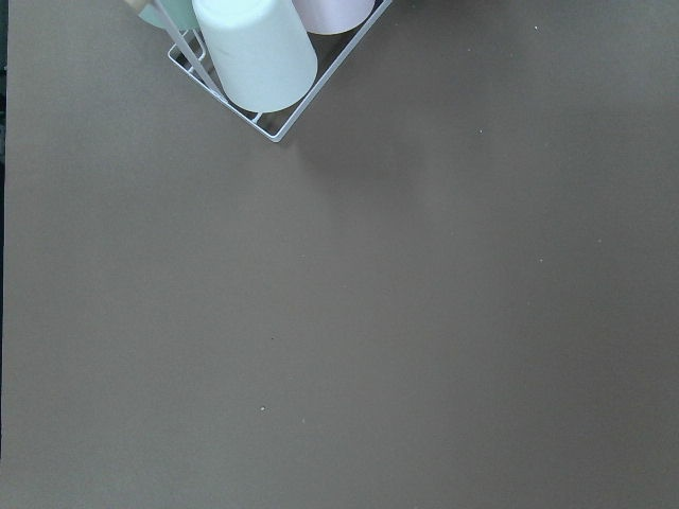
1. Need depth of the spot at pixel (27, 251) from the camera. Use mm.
482 millimeters, roughly.
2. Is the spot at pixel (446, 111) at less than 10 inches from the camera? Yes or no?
No
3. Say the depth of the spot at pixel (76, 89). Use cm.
49.3 centimeters or so.
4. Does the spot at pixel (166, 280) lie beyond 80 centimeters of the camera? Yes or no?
No
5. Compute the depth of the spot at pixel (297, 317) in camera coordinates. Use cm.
It's 45.7 centimeters away.
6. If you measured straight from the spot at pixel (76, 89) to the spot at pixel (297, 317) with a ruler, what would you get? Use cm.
31.9 centimeters or so.
